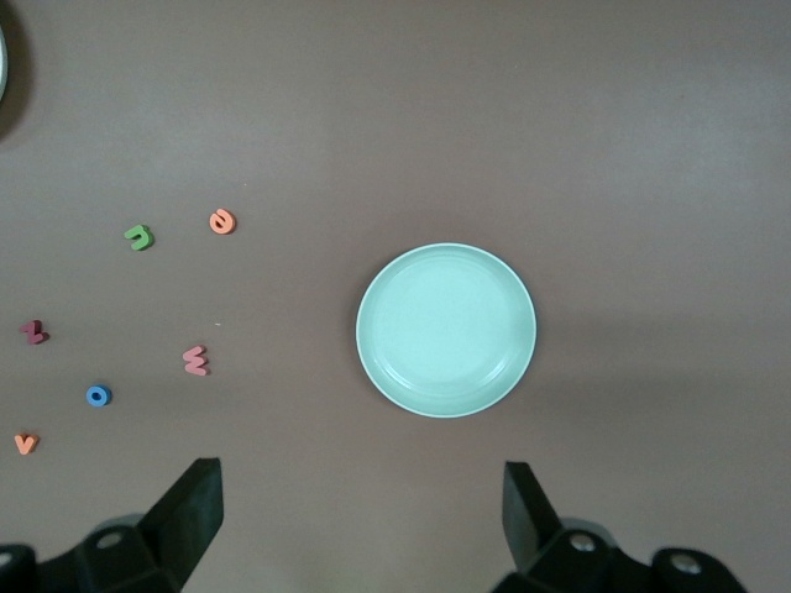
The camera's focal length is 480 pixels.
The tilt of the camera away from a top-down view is 10 degrees.
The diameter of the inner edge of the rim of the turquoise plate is 18.7 cm.
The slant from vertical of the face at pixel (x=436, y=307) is 89 degrees.
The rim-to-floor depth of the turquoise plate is 2.0 cm.
